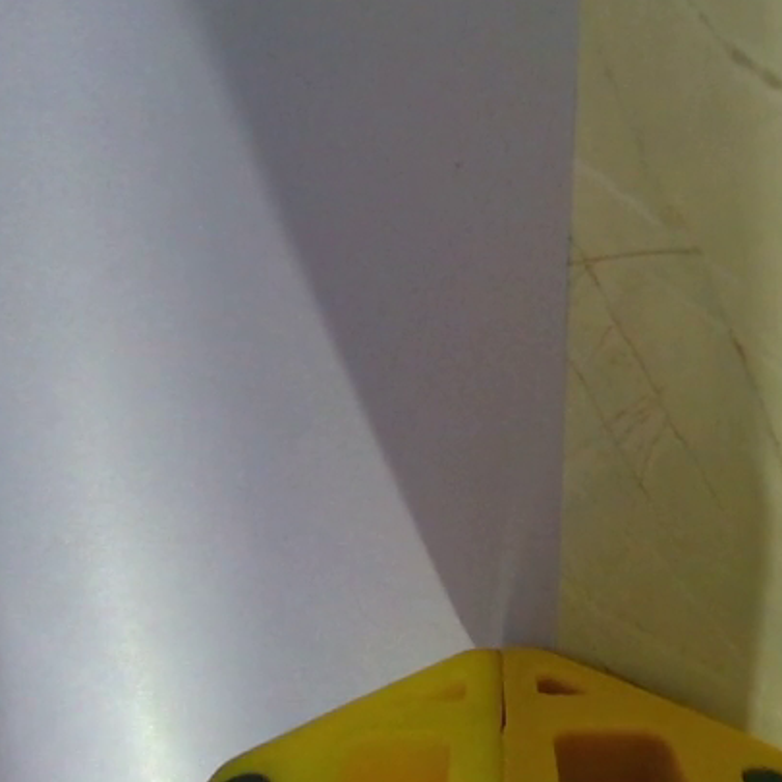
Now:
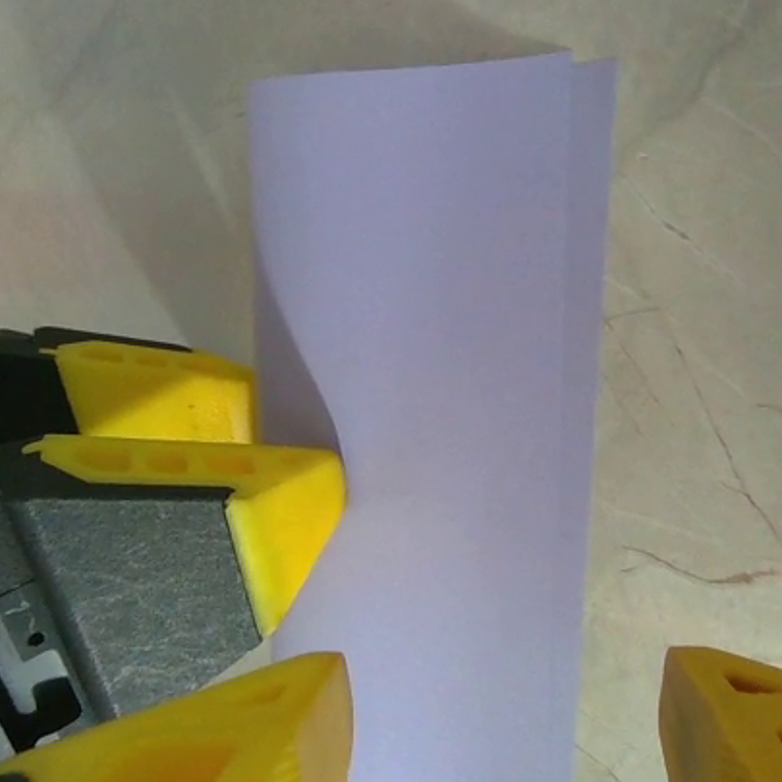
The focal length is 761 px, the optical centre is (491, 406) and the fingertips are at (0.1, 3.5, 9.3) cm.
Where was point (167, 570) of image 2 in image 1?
out of view
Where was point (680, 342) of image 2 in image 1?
[739, 326]
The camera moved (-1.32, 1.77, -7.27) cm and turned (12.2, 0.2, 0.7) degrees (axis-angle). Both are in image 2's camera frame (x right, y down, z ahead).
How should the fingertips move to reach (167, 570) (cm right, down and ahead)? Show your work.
Match in image 1: out of view, so can't triangulate
Depth by eye ≈ 13.9 cm
Right of the camera = (x − centre x) × depth ÷ focal length = (167 − 491) × 13.9 ÷ 761 = -5.9 cm
Down from the camera = (y − centre y) × depth ÷ focal length = (570 − 406) × 13.9 ÷ 761 = 3.0 cm
From the fingertips = (right, down, depth) − fingertips = (-5.9, 3.0, 13.9) − (0.1, 3.5, 9.3) = (-6.0, -0.5, 4.6) cm
Would closing now pinch that exact spot? no
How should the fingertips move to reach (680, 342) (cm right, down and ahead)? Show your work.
Match in image 1: (739, 326)
Lens distortion: small
With the camera's turn undone = (739, 326) rotated by (-12.2, -0.2, -0.7) degrees = (736, 486)
Parallax in y = 486 − 342 = 144 px
Pixels from centre = 486 − 406 = 80 px
Depth = (focal length × move down − pixels from centre × move ahead) ÷ parallax = (761 × 1.77 − 80 × (-7.27)) ÷ 144 = (1346.97 − (-581.6)) ÷ 144 = 1928.57 ÷ 144 = 13.4 cm
Right of the camera = (x − centre x) × depth ÷ focal length = (680 − 491) × 13.4 ÷ 761 = 3.3 cm
Down from the camera = (y − centre y) × depth ÷ focal length = (342 − 406) × 13.4 ÷ 761 = -1.1 cm
From the fingertips = (right, down, depth) − fingertips = (3.3, -1.1, 13.4) − (0.1, 3.5, 9.3) = (3.2, -4.6, 4.1) cm
Would closing now pinch that exact spot? no
